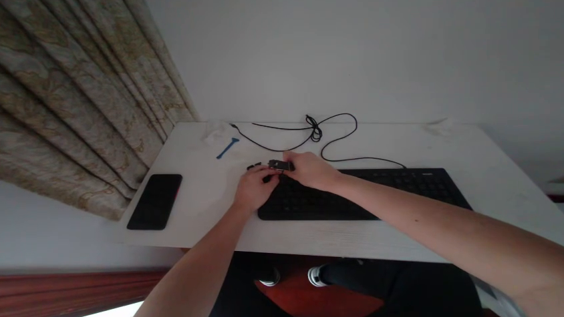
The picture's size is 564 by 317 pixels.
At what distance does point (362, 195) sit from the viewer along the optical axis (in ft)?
1.072

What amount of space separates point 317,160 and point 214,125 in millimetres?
364

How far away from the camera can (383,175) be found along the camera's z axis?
490 mm

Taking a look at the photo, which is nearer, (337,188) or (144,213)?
(337,188)

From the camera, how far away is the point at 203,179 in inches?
19.21

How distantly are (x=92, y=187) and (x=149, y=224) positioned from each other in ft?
0.487

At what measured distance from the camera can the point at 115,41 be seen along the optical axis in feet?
0.976

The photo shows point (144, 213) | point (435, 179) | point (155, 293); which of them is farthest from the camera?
point (435, 179)

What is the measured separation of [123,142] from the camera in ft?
1.266

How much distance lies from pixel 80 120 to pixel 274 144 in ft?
1.318

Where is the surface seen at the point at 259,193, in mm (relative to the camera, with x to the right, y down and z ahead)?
(-45, 90, 411)

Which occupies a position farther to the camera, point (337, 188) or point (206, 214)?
point (206, 214)

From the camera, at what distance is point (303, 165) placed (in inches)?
15.10

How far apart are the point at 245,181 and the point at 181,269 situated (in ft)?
0.671

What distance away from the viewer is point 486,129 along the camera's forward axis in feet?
2.343

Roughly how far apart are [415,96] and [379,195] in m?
0.539

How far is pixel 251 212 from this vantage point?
39.8cm

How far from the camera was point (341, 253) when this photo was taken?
0.396 m

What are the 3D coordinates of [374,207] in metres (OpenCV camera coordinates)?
(0.129, 0.092, 0.318)

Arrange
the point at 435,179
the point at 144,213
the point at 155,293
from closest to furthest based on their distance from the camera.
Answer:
the point at 155,293, the point at 144,213, the point at 435,179

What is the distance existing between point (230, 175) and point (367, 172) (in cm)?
31.5

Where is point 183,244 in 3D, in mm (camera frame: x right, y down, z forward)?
(-194, 223, 403)
